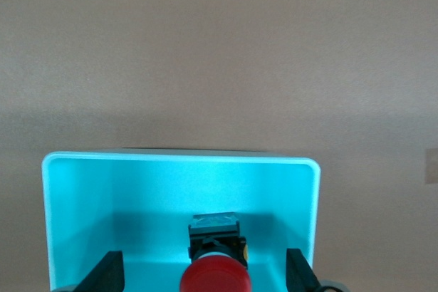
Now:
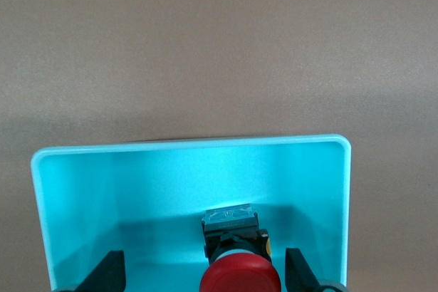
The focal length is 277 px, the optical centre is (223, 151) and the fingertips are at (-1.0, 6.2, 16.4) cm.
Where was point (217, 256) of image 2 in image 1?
[197, 257]
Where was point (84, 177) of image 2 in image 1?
[86, 179]
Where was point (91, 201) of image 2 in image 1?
[91, 200]
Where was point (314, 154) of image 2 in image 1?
[292, 173]
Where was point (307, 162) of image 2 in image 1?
[286, 179]
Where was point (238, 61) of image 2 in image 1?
[233, 83]
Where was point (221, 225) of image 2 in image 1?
[205, 230]
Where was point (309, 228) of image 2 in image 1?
[284, 236]
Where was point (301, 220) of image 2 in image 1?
[278, 228]
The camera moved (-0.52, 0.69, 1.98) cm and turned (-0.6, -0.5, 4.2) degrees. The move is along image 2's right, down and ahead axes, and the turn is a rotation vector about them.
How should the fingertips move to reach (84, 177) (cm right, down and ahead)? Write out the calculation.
Match in image 1: (86, 179)
Lens distortion: small
Corrected for the turn = (86, 179) rotated by (0.6, 0.5, -4.2) degrees = (91, 186)
Shift in y = 186 - 177 = 9 px, too small to triangulate
Depth ≈ 15.6 cm
Right of the camera = (x - centre x) * depth / focal length = (84 - 223) * 15.6 / 277 = -7.8 cm
Down from the camera = (y - centre y) * depth / focal length = (177 - 151) * 15.6 / 277 = 1.5 cm
From the fingertips = (right, down, depth) - fingertips = (-7.8, 1.5, 15.6) - (-1.0, 6.2, 16.4) = (-6.8, -4.7, -0.8) cm
If I closed now, would that point be between the fingertips? no
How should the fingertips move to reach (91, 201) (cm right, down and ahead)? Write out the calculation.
Match in image 1: (91, 200)
Lens distortion: small
Corrected for the turn = (91, 200) rotated by (0.6, 0.5, -4.2) degrees = (98, 206)
Shift in x = 98 - 91 = 7 px, too small to triangulate
Depth ≈ 16.3 cm
Right of the camera = (x - centre x) * depth / focal length = (91 - 223) * 16.3 / 277 = -7.8 cm
Down from the camera = (y - centre y) * depth / focal length = (201 - 151) * 16.3 / 277 = 2.9 cm
From the fingertips = (right, down, depth) - fingertips = (-7.8, 2.9, 16.3) - (-1.0, 6.2, 16.4) = (-6.8, -3.3, -0.1) cm
If I closed now, would that point be between the fingertips? no
